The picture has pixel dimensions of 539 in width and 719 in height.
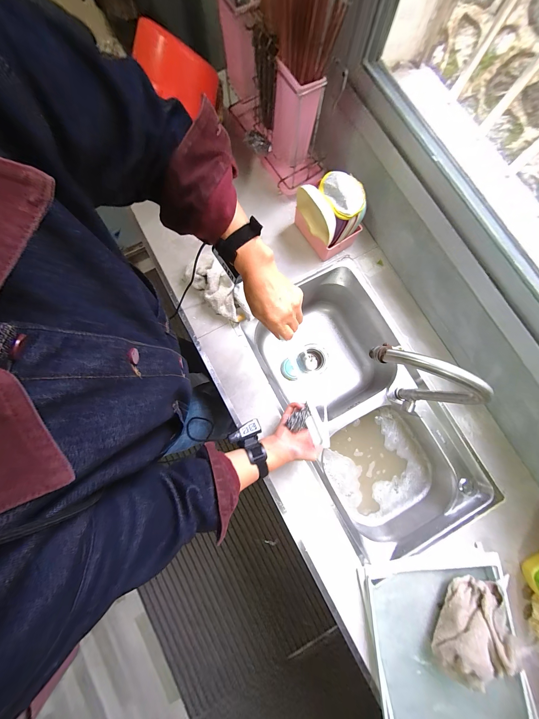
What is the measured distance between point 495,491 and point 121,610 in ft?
5.917

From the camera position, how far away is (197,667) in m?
1.226

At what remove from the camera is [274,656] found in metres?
1.244

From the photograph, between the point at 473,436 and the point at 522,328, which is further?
the point at 473,436

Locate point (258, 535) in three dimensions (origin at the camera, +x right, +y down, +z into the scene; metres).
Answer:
(-0.058, 0.955, 1.314)

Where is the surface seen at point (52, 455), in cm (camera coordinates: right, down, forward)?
(-12.9, 5.7, 14.4)

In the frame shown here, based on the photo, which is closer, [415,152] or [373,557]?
[415,152]

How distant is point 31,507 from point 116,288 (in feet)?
0.616

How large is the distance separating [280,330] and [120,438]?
0.260 meters

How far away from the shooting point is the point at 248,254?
13.91 inches

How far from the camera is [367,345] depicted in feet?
2.654

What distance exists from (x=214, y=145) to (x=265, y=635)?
6.370ft

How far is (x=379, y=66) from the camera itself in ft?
1.696

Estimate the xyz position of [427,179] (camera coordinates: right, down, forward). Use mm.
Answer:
(331, -379, 509)

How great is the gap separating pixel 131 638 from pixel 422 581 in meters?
1.544

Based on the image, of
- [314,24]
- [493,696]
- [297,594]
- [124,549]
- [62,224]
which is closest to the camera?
[62,224]

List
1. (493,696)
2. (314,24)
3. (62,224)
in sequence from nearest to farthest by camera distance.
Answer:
(62,224), (314,24), (493,696)

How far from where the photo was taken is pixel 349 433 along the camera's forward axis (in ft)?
2.400

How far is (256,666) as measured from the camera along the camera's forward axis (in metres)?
1.260

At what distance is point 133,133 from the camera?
9.73 inches

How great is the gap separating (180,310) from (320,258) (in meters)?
0.425

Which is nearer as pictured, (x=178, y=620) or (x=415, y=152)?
(x=415, y=152)

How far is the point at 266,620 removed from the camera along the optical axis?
4.136 ft
